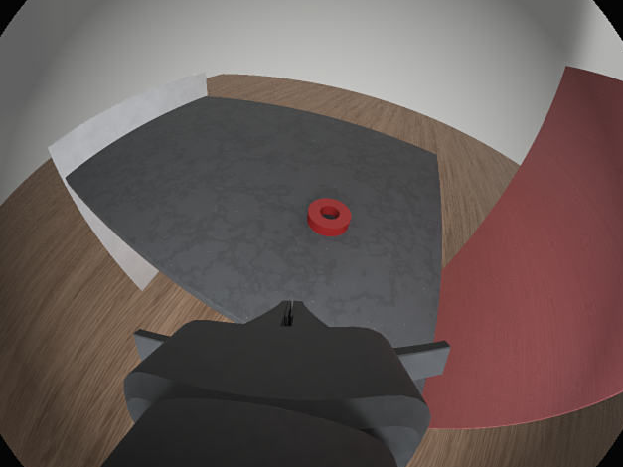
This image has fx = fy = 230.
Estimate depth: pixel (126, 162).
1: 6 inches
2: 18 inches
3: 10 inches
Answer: 2
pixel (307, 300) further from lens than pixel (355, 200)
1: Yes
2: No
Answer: 2
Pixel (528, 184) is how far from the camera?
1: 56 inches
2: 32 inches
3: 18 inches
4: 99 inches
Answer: 3
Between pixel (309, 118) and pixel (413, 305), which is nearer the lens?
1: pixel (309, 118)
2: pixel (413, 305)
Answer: 2
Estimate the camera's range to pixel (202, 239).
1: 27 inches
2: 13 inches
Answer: 2
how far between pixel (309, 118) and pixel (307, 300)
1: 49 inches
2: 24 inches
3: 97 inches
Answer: 2
